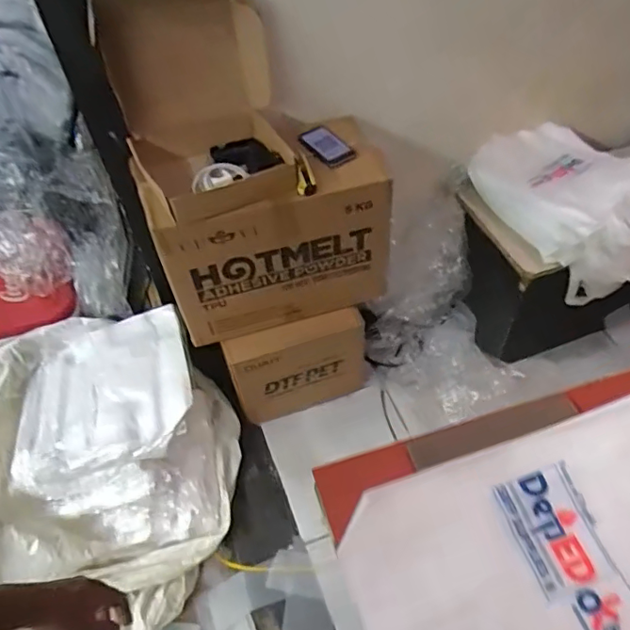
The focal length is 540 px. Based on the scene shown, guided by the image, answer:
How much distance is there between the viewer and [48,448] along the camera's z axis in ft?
4.313

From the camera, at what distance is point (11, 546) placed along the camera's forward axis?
4.007 feet

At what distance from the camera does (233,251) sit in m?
1.241

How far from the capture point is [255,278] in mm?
1324

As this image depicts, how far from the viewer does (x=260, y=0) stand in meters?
1.131

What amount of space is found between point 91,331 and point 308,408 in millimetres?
652

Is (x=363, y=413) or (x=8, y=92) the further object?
(x=8, y=92)

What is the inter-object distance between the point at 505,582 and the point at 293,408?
1188mm

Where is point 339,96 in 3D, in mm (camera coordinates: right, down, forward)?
(72, -557, 1487)

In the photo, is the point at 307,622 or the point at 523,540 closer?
the point at 523,540

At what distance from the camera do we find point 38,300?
5.255 ft

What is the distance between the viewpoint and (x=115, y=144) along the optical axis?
1.323 meters

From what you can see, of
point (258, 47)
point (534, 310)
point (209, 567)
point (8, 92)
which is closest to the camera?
point (258, 47)

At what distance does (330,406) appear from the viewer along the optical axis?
5.575 ft

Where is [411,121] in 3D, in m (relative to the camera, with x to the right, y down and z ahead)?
(0.294, -0.563, 1.656)

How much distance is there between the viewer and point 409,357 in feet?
5.826

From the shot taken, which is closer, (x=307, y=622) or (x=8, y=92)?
(x=307, y=622)

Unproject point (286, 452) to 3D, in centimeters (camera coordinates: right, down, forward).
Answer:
(-8.4, 42.4, 163.3)

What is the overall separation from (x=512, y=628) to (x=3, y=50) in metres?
2.043

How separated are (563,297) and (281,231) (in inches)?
33.01

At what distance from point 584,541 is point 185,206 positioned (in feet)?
3.005

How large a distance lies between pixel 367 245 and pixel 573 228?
53.8 centimetres

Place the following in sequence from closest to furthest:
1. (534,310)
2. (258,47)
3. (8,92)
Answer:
(258,47)
(534,310)
(8,92)
